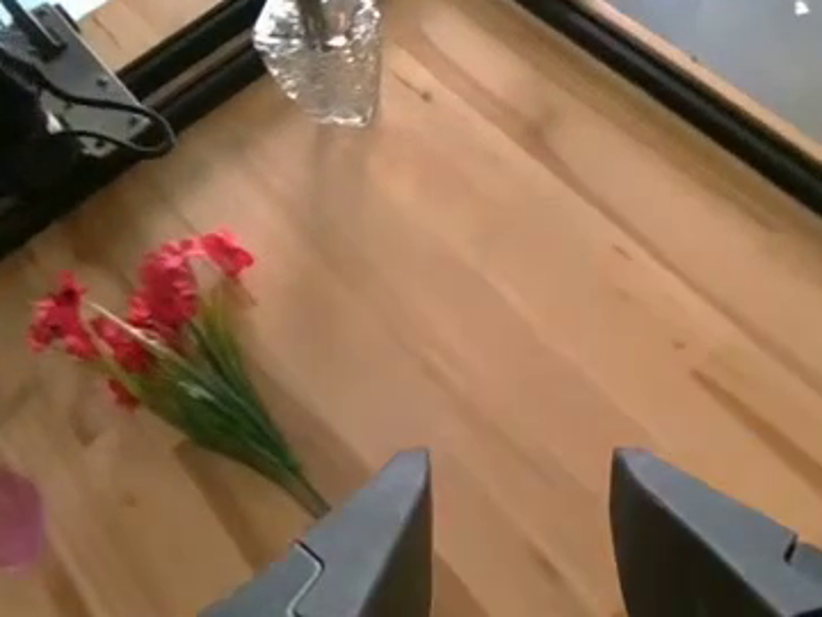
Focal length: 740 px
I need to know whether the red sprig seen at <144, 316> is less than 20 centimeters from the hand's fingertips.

No.

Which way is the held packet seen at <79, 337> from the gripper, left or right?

I can't tell, because I don't see any held packet.

